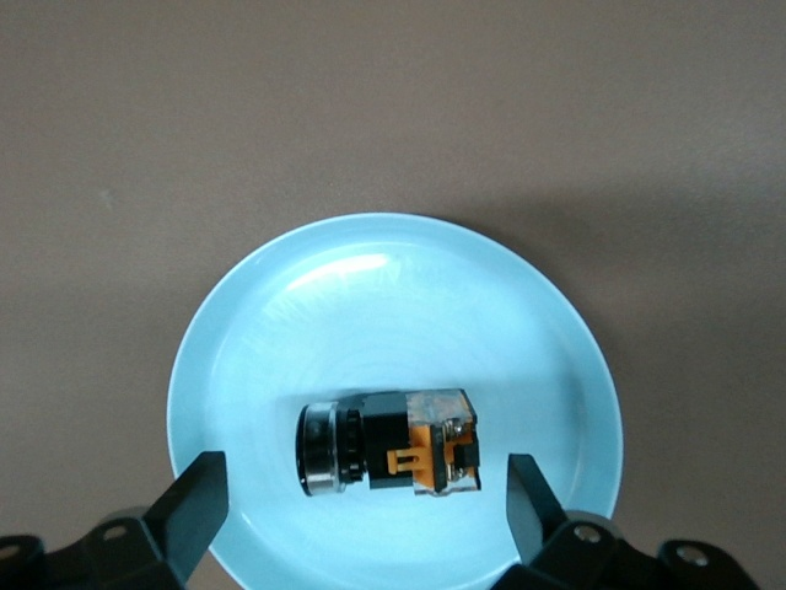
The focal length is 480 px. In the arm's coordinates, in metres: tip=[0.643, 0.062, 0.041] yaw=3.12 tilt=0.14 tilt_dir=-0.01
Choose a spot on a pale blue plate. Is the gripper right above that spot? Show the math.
Pale blue plate: pixel (307, 295)
Where the gripper would land: (370, 472)
Error right in the image ≈ -0.031 m
Error up in the image ≈ 0.061 m
Image right, in the arm's axes = (cos(yaw), sin(yaw)) = (cos(3.12), sin(3.12)) = (-1.000, 0.022)
Image up, in the arm's axes = (-sin(yaw), cos(yaw)) = (-0.022, -1.000)
Move = error right × image right + error up × image up = -0.031 × (-1.000, 0.022) + 0.061 × (-0.022, -1.000) = (0.030, -0.062) m
Goal = tip + move = (0.643, 0.062) + (0.030, -0.062) = (0.673, 0.000) m
Length of the move = √(0.030² + (-0.062)²) = 0.069 m
Lined up (within 0.02 m)? 0.069 ≥ 0.02, so no
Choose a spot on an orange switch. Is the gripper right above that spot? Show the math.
Orange switch: pixel (391, 443)
Where the gripper would land: (370, 472)
Error right in the image ≈ 0.007 m
Error up in the image ≈ 0.011 m
Image right, in the arm's axes = (cos(yaw), sin(yaw)) = (cos(3.12), sin(3.12)) = (-1.000, 0.022)
Image up, in the arm's axes = (-sin(yaw), cos(yaw)) = (-0.022, -1.000)
Move = error right × image right + error up × image up = 0.007 × (-1.000, 0.022) + 0.011 × (-0.022, -1.000) = (-0.007, -0.011) m
Goal = tip + move = (0.643, 0.062) + (-0.007, -0.011) = (0.636, 0.051) m
Length of the move = √((-0.007)² + (-0.011)²) = 0.013 m
Lined up (within 0.02 m)? 0.013 < 0.02, so yes
